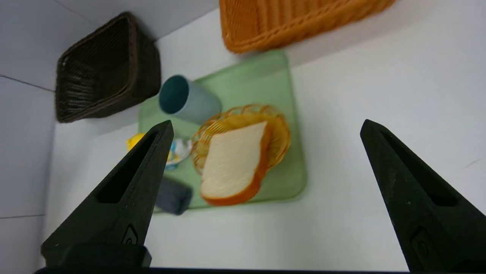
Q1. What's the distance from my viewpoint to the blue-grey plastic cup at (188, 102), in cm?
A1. Approximately 39.4 cm

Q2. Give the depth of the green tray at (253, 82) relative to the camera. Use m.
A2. Approximately 0.465 m

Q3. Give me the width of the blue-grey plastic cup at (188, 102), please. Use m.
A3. Approximately 0.064 m

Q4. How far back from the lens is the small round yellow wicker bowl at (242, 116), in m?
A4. Approximately 0.420 m

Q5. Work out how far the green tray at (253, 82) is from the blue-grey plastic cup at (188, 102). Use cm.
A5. Approximately 13.7 cm

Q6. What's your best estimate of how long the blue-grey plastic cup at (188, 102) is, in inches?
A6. Approximately 4.1 in

